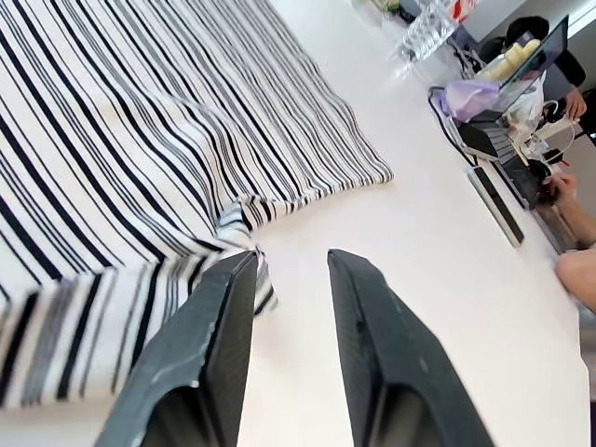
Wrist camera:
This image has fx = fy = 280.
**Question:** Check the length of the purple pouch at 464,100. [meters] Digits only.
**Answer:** 0.106

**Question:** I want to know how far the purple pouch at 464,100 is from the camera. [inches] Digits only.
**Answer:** 22.0

